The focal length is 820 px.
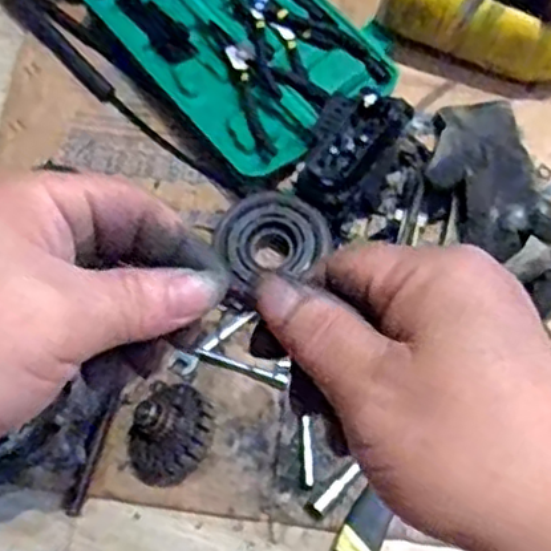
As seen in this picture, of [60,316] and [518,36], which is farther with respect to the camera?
[518,36]

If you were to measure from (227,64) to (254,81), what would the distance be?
35 millimetres

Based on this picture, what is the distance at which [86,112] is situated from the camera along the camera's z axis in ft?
2.90

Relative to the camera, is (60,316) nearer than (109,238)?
Yes

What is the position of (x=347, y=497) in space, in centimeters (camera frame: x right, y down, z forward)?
(6.3, 19.6, 72.0)

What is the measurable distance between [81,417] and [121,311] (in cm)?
40.5

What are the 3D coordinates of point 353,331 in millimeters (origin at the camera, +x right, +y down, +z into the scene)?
(23, 16, 236)

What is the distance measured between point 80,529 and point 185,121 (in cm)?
41.2

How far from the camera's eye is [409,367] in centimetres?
21.9

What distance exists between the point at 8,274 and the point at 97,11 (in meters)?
0.73

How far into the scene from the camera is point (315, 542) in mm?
721

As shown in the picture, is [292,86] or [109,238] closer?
[109,238]

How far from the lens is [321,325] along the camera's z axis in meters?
0.24

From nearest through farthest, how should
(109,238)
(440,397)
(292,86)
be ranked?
1. (440,397)
2. (109,238)
3. (292,86)

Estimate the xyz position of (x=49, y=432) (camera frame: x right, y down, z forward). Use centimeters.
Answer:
(-17.1, 11.9, 62.4)

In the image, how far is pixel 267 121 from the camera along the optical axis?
2.794ft

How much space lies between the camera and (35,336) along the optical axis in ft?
0.75

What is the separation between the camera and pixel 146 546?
0.73 meters

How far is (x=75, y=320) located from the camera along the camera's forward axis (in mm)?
235

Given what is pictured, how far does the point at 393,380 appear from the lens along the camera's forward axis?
8.70 inches

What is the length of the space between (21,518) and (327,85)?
51.8cm

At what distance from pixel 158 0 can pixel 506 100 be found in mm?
390

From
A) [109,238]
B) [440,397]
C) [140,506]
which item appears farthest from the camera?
[140,506]
